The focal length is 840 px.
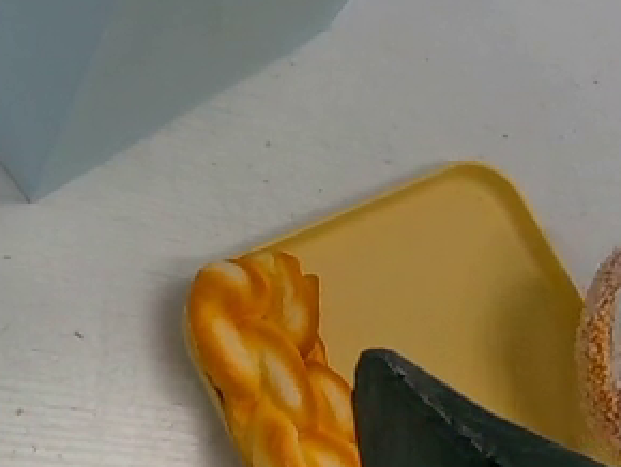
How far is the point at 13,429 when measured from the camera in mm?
336

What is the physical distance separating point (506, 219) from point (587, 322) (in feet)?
0.300

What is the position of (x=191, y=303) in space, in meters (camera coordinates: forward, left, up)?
(0.362, 0.052, -0.030)

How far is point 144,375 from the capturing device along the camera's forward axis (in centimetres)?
37.2

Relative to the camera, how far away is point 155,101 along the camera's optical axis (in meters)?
0.371

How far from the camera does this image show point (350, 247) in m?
0.443

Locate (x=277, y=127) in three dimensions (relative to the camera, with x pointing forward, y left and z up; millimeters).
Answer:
(453, 19, 56)

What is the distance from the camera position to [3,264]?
0.358 m

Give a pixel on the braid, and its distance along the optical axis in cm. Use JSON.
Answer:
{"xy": [303, 435], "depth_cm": 35.9}

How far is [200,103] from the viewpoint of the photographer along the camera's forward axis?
1.401 feet

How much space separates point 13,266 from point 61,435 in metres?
0.078

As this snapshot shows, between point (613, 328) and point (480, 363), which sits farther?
point (480, 363)

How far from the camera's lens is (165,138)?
1.375 feet

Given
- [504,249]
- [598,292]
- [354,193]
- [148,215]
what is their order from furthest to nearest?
[504,249]
[354,193]
[598,292]
[148,215]

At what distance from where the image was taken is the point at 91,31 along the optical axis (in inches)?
10.26

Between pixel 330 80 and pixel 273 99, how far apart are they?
0.041 metres

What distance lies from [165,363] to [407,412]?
270 millimetres

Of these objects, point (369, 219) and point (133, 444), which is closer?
point (133, 444)
